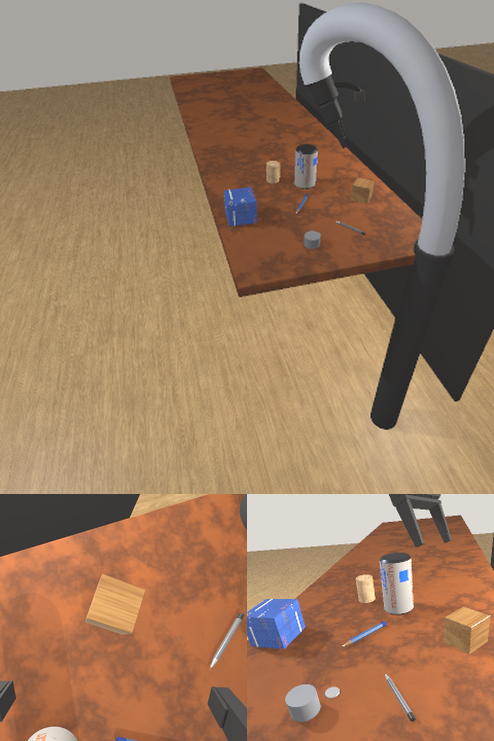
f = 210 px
the pen at <227, 639> depth (from camera) = 11.9in
pixel <52, 709> depth from viewpoint = 9.8in
range to the cube at <115, 605> = 8.9in
pixel <82, 578> or pixel <49, 530> farther away = pixel <49, 530>
